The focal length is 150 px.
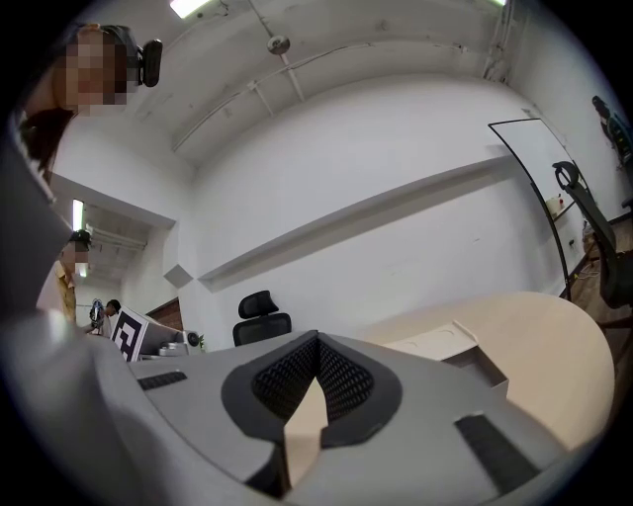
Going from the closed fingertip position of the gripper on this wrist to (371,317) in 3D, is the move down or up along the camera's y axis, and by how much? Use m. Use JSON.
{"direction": "down", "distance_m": 0.349}

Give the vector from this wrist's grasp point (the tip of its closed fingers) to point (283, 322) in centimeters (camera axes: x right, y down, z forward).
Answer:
(-21.0, 40.6, 80.8)

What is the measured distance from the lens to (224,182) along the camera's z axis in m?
1.28

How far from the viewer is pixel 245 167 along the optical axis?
1.22 m

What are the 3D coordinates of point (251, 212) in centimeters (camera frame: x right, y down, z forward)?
(-49.8, -31.0, 107.3)

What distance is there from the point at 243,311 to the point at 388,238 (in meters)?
1.14

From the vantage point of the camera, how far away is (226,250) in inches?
42.72

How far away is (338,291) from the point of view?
937mm

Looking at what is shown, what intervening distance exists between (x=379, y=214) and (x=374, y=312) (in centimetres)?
64.0

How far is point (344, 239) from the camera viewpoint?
98.4 centimetres

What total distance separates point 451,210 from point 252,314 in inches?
63.63

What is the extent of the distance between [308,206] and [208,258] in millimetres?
981

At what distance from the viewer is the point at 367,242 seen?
36.96 inches

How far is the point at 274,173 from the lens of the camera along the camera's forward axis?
1090mm

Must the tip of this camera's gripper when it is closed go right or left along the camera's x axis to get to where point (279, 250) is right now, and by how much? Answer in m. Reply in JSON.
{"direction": "left", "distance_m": 0.273}

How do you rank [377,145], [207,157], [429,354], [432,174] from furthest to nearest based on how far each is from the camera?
[207,157] > [377,145] > [432,174] > [429,354]

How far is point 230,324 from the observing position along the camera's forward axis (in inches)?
44.21

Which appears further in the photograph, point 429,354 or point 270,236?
point 270,236

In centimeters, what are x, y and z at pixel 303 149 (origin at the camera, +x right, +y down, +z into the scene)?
(-10.6, -83.9, 106.1)

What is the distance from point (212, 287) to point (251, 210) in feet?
2.77

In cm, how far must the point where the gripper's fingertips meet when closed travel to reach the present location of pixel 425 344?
38.2

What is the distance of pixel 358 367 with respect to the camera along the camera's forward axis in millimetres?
64

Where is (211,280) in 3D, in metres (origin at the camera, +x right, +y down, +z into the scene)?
(-1.023, 0.264, 1.261)

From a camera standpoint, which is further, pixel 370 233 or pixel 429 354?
pixel 370 233

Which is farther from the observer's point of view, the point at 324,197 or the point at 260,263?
the point at 260,263

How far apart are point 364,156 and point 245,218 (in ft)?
3.25

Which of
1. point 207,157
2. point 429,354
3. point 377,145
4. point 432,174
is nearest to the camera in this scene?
point 429,354
